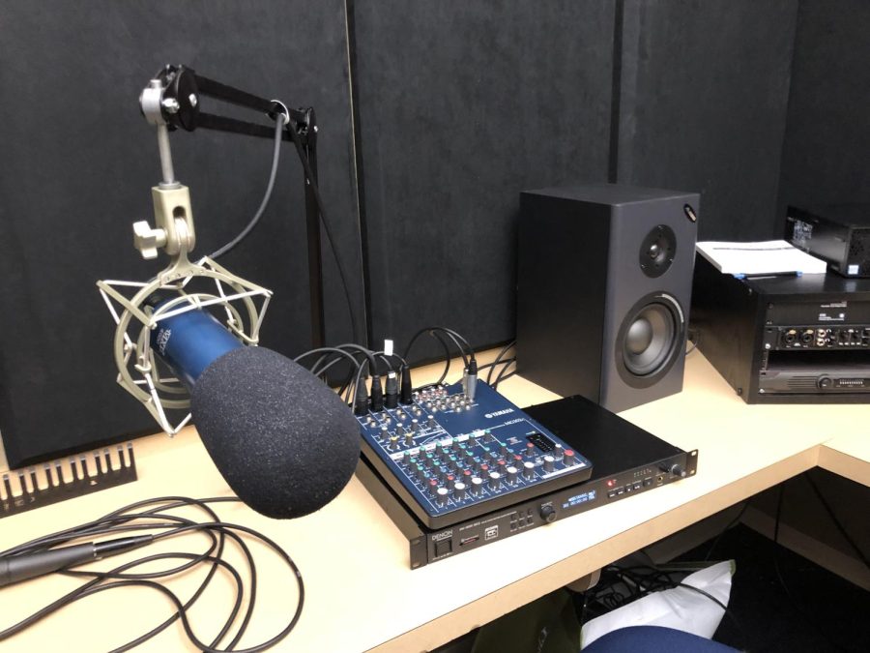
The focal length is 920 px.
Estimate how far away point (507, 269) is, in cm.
181.9
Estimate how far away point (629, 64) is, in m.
1.818
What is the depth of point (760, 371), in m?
1.589
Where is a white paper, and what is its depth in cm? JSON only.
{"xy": [760, 258], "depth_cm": 174.6}
